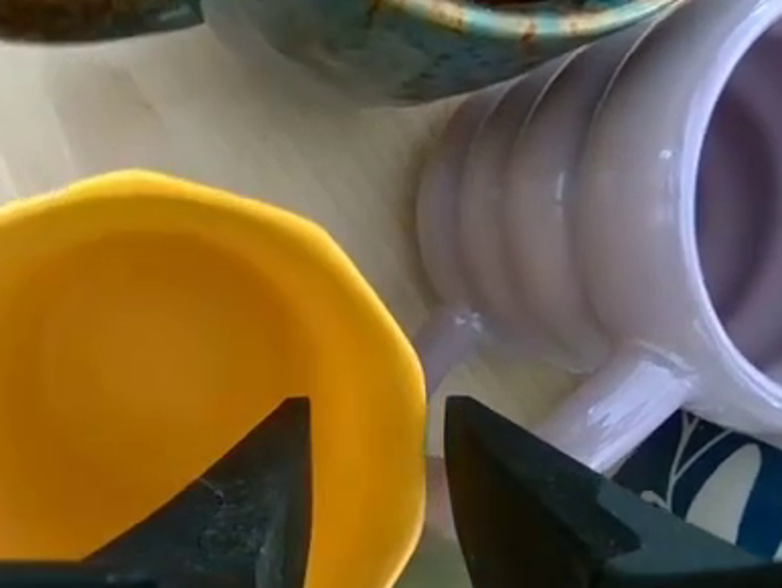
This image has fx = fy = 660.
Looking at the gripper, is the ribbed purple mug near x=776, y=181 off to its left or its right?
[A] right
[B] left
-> [A] right
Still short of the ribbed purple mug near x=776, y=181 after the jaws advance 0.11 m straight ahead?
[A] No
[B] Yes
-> [A] No
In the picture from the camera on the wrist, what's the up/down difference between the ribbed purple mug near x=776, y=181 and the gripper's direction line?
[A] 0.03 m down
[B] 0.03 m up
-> [B] 0.03 m up
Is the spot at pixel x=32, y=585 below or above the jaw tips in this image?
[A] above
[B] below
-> [B] below
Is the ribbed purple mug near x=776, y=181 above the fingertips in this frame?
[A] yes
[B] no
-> [A] yes
